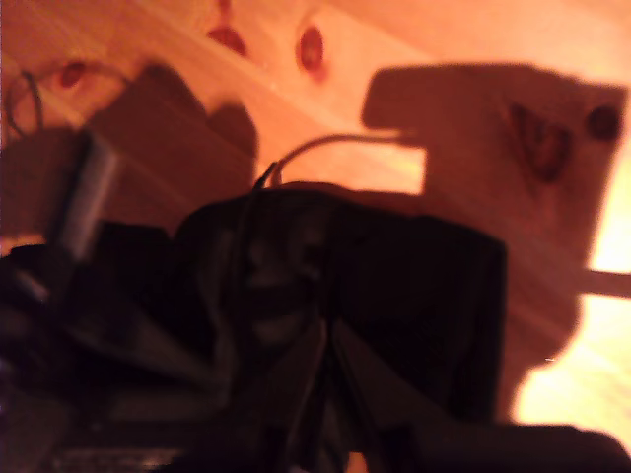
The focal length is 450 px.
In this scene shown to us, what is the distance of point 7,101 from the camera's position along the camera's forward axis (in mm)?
352

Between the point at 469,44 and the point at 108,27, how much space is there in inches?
9.37

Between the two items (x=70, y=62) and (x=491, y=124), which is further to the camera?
(x=70, y=62)

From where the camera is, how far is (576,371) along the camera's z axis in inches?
8.17

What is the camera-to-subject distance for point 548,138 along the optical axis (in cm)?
20.6

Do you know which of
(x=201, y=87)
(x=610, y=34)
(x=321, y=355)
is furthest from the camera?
(x=201, y=87)

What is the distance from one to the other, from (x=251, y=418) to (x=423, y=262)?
0.161 metres

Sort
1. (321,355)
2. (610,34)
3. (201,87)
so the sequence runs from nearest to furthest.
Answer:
(321,355), (610,34), (201,87)

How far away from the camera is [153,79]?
0.293 meters

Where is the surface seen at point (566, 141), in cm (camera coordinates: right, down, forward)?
(11.0, -4.3, 20.3)

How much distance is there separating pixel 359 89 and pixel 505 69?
7.1cm

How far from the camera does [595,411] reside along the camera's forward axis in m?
0.205

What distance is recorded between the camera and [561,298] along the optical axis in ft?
0.681

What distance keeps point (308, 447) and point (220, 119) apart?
221mm

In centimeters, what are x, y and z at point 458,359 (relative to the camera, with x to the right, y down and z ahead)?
(6.5, 5.9, 21.4)

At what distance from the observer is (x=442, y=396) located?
8.42 inches

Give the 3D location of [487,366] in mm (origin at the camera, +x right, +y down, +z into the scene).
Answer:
(78, 61, 211)

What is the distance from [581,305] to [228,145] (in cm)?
20.6

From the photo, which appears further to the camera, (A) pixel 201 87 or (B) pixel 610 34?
(A) pixel 201 87

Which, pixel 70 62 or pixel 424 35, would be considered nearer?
pixel 424 35

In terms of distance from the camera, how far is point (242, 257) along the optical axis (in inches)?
9.95

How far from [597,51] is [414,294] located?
0.134 meters

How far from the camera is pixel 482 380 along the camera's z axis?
211 mm
